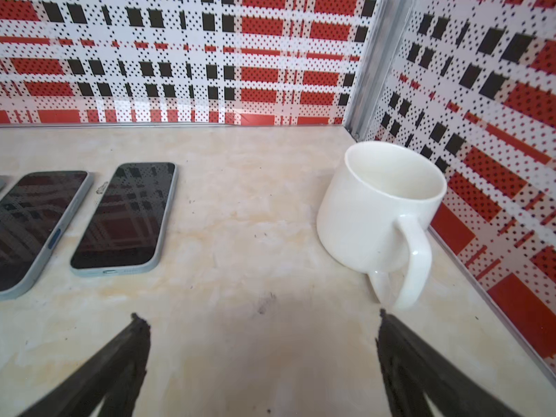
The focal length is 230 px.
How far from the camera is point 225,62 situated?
399mm

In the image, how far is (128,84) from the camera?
392 millimetres

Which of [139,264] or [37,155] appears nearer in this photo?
[139,264]

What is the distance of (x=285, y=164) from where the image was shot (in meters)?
0.344

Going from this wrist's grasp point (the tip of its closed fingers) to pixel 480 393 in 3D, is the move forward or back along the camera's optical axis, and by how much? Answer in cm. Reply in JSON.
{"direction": "back", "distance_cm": 3.1}

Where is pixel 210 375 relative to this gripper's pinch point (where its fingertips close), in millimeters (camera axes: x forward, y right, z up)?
(65, -40, -59)

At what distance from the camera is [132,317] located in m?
0.177

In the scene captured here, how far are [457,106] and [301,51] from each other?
25.0 cm

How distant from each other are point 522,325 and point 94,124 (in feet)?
2.157

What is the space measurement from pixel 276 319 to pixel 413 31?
1.411 ft

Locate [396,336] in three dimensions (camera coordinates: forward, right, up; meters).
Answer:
(0.086, 0.041, -0.042)

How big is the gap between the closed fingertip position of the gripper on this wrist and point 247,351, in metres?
0.094

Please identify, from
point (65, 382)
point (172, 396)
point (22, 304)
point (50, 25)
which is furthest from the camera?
point (50, 25)

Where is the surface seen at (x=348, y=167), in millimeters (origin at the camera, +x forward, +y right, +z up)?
(194, 56, 32)

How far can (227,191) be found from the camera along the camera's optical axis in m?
0.289

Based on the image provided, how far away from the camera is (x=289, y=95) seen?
447 millimetres

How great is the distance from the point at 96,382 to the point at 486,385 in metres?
0.243

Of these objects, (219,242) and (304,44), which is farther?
(304,44)

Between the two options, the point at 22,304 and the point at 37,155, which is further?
the point at 37,155

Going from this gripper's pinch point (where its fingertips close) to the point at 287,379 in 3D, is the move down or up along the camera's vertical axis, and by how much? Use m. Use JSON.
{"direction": "down", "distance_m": 0.062}

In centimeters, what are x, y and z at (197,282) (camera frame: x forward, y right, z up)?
(20.3, -7.1, -6.1)

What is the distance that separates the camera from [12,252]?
188mm

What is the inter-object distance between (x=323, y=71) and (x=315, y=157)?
0.586ft

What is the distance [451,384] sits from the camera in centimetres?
6.6

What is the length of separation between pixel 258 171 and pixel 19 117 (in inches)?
17.68

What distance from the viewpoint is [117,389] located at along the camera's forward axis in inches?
3.04

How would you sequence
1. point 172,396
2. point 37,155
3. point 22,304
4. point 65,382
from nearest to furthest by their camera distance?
point 65,382
point 172,396
point 22,304
point 37,155
